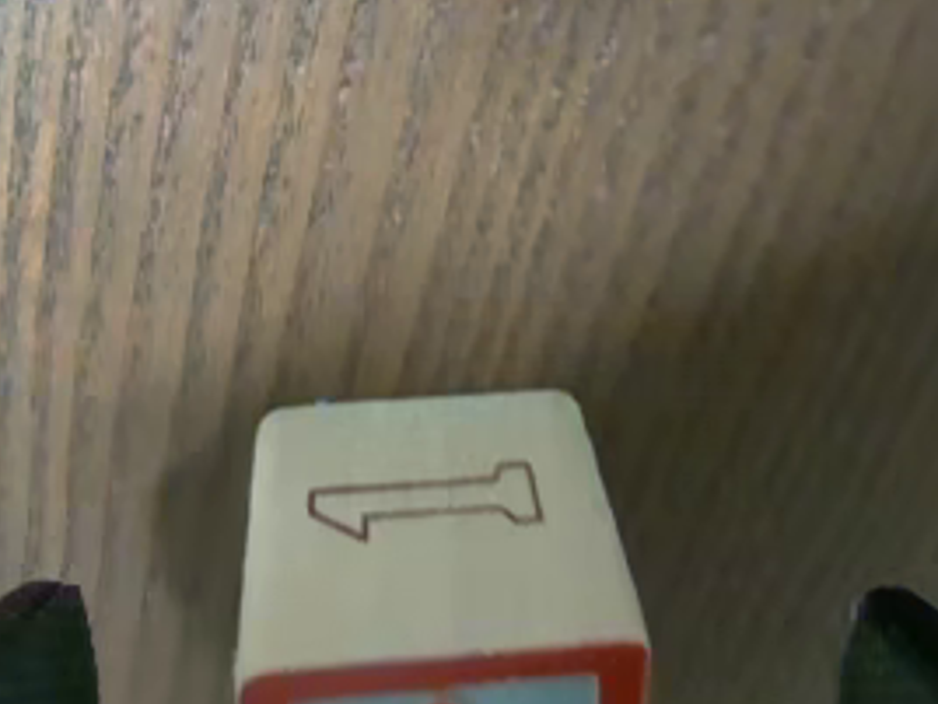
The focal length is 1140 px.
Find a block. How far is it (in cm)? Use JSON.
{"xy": [442, 646], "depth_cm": 8.0}
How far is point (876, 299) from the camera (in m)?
0.104
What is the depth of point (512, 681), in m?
0.081
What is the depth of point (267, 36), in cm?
8.7
